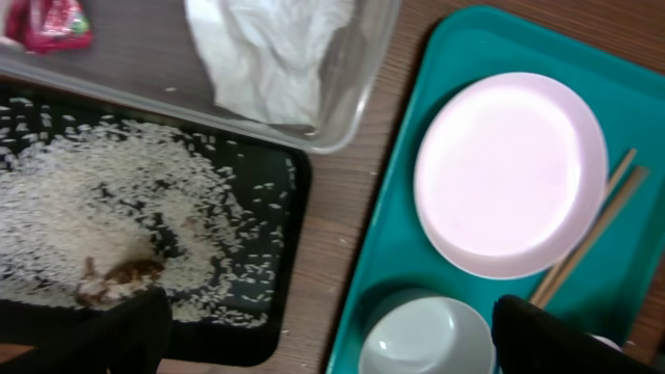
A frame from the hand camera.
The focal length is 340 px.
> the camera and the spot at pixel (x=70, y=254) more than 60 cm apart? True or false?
false
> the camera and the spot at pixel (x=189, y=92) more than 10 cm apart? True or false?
true
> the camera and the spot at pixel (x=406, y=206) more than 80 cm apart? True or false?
false
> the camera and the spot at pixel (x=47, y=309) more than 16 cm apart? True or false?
true
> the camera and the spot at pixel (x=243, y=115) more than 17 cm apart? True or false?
true
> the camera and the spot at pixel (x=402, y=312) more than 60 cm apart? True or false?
false
